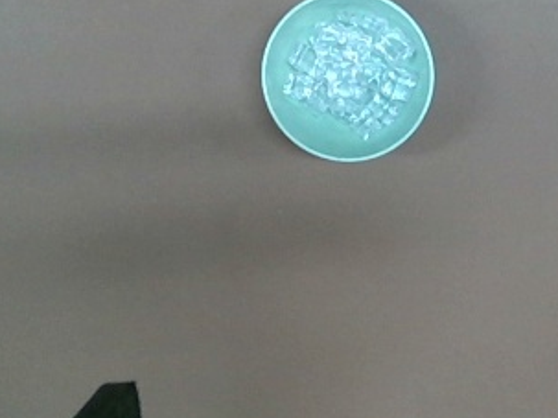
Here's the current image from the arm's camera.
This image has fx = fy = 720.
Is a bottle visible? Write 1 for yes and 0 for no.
0

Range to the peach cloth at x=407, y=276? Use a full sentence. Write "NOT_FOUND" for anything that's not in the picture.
NOT_FOUND

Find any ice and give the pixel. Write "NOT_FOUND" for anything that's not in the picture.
x=352, y=72

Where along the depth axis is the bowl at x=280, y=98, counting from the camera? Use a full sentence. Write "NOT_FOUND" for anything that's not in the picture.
The z-distance from the camera to the bowl at x=280, y=98 is 580 mm.

